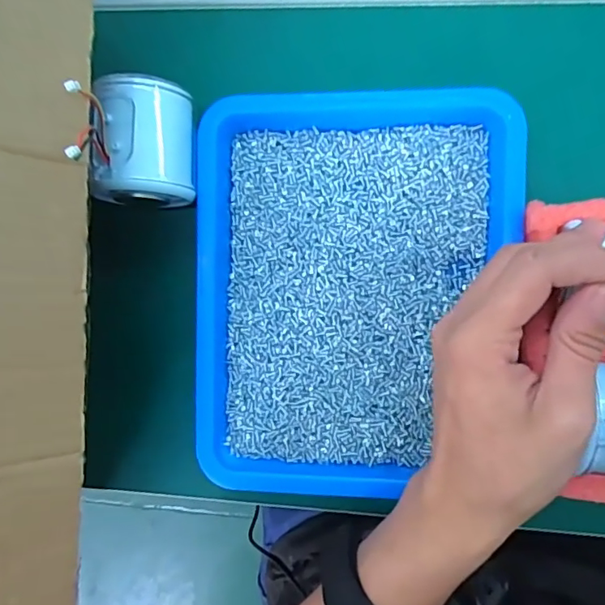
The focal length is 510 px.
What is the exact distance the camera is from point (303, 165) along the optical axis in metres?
0.30

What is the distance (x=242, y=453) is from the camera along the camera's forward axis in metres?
0.30

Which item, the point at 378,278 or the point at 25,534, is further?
the point at 378,278

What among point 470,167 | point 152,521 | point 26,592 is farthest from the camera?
point 152,521

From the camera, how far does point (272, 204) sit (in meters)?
0.30

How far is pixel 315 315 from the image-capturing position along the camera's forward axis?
294 mm

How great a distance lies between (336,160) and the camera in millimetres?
294

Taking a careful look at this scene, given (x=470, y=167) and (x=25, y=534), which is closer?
(x=25, y=534)

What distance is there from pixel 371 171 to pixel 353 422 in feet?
0.47

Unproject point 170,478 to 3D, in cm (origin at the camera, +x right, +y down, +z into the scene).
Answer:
(-8.9, 12.0, 34.9)

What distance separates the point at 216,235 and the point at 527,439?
0.621ft

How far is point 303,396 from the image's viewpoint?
0.958 ft

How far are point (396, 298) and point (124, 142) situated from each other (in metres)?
0.17

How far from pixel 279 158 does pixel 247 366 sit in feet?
0.40

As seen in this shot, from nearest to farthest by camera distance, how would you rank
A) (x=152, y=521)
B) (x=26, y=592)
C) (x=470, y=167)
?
1. (x=26, y=592)
2. (x=470, y=167)
3. (x=152, y=521)

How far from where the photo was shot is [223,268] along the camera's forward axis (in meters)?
0.30

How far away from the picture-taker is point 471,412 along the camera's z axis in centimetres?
19.8

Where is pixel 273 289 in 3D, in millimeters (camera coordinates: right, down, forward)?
(-17, -8, 298)

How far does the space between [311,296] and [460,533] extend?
0.14 m

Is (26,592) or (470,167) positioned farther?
(470,167)

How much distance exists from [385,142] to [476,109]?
0.05 m

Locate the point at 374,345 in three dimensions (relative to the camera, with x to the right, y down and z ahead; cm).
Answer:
(4.0, 2.4, 28.9)

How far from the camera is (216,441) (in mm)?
292
